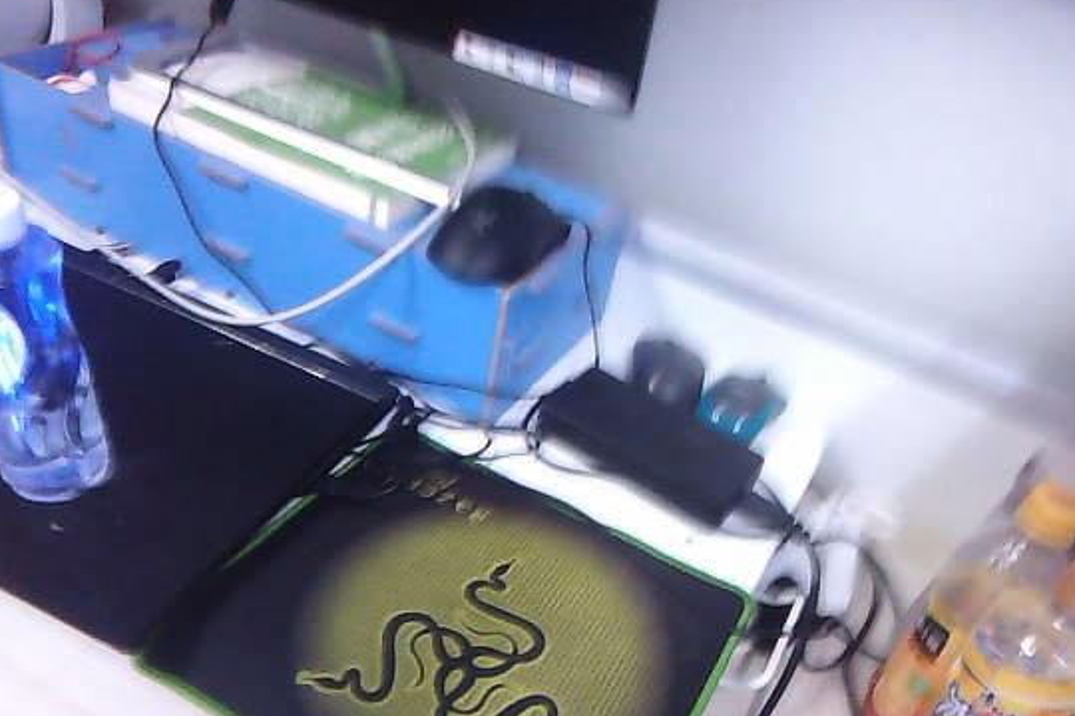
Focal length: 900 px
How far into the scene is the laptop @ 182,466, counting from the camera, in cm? 55.9 centimeters
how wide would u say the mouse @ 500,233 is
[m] 0.066 meters
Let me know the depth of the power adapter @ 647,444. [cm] 65.0 centimeters
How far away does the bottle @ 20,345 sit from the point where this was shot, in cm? 44.6 centimeters
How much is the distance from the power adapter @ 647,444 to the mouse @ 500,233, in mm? 180 millimeters
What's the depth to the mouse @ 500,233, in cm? 61.8 centimeters
